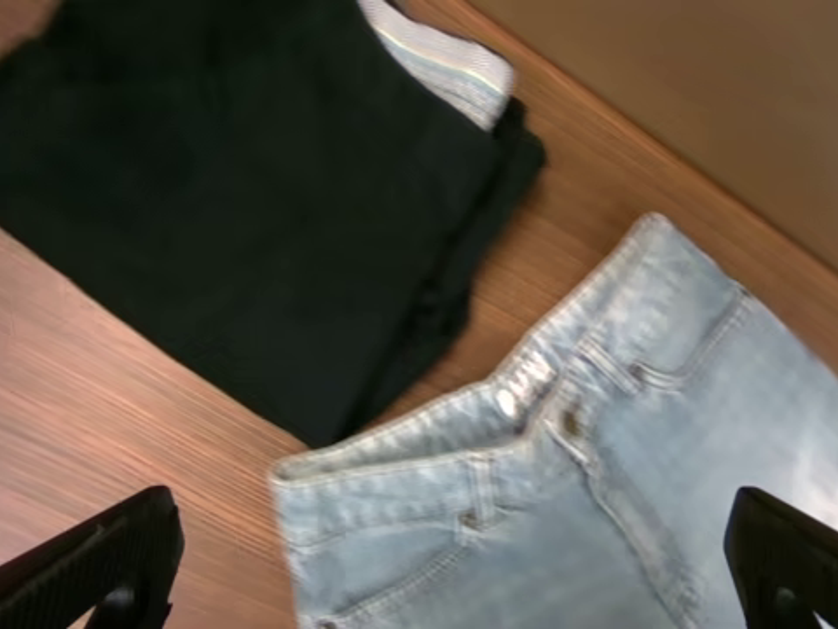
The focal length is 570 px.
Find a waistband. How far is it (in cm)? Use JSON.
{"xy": [475, 455], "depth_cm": 31.4}
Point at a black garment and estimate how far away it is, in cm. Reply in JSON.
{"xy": [203, 145], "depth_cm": 32.5}
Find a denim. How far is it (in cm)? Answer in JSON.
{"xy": [521, 509], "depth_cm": 33.3}
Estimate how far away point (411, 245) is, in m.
0.336
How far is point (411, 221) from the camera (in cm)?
33.6
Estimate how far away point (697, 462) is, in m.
0.387
